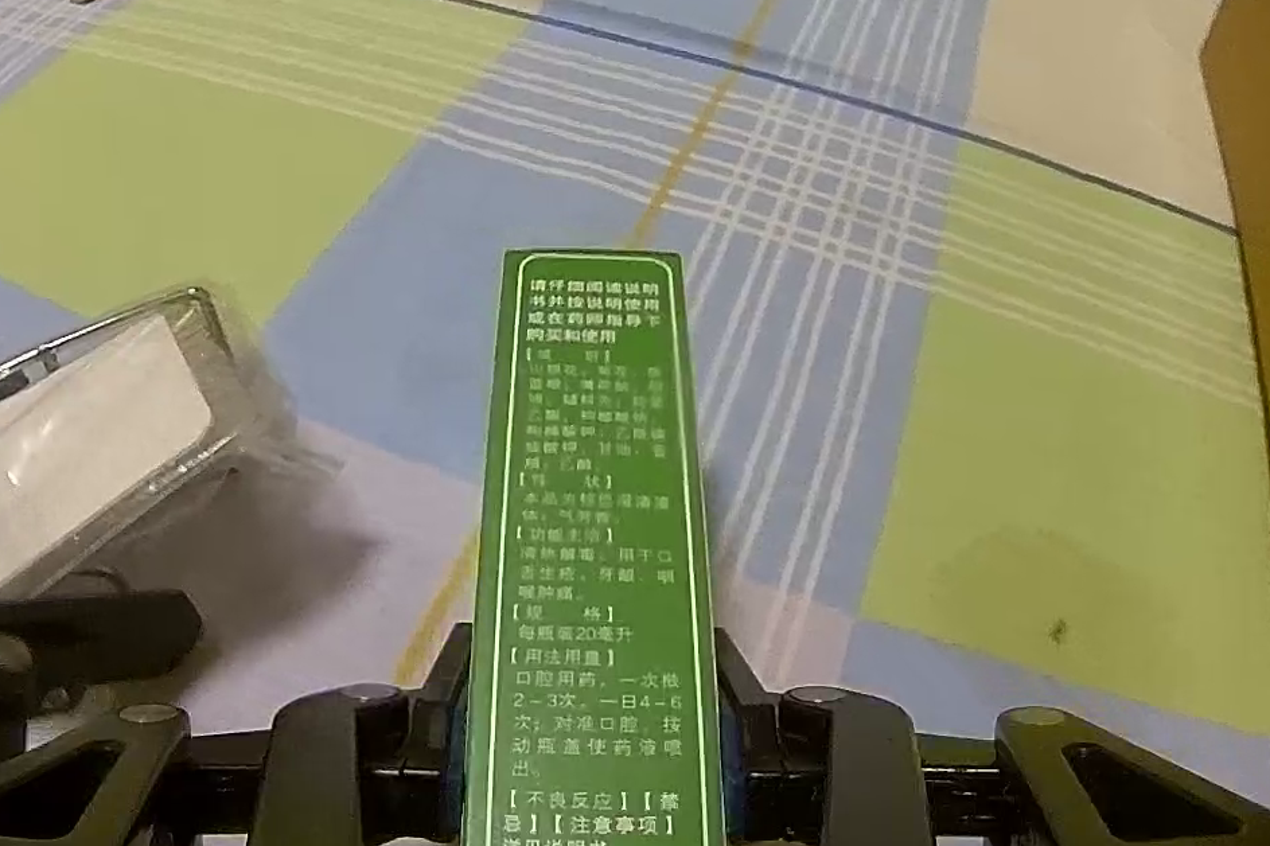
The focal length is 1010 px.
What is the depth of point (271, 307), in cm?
23.7
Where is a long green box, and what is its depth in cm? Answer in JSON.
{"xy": [593, 806], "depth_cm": 10.1}
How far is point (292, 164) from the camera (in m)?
0.27
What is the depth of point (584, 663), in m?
0.11
